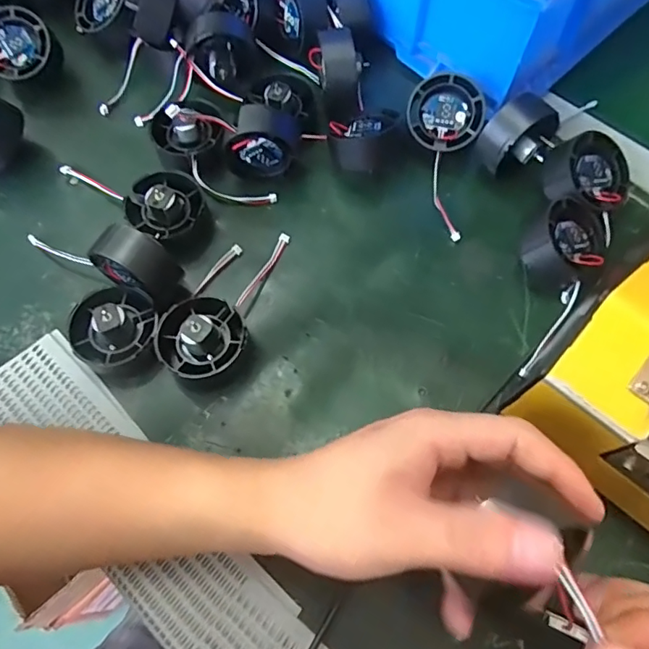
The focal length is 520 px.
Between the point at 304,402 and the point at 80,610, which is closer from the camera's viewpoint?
the point at 304,402

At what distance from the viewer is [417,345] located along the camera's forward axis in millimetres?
329

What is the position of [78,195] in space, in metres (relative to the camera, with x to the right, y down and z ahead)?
(-0.175, -0.091, 0.370)

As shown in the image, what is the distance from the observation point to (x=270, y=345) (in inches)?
12.73

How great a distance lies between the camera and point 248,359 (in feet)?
1.05

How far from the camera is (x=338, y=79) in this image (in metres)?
0.37

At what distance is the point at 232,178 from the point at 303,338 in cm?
14.7

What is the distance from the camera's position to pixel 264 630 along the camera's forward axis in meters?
0.26

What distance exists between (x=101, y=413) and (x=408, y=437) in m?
0.20

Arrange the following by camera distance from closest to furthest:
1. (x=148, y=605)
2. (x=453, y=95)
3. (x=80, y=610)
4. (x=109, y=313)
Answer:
1. (x=148, y=605)
2. (x=109, y=313)
3. (x=453, y=95)
4. (x=80, y=610)

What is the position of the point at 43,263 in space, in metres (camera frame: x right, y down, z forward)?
(-0.188, -0.041, 0.348)

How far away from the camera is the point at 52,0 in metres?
0.44

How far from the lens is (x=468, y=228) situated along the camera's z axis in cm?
35.9

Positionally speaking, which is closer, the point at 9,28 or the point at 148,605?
the point at 148,605

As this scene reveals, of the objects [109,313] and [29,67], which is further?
[29,67]

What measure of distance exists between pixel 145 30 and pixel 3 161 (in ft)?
0.47

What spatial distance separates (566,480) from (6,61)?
1.539 ft

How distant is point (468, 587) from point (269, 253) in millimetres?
233

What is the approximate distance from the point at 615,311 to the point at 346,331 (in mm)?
150

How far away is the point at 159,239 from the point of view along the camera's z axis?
0.33 m

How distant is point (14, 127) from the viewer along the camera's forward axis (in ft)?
1.18

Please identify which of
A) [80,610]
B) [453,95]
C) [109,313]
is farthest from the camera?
[80,610]

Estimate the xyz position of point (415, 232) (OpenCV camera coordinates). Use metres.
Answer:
(0.063, -0.064, 0.364)
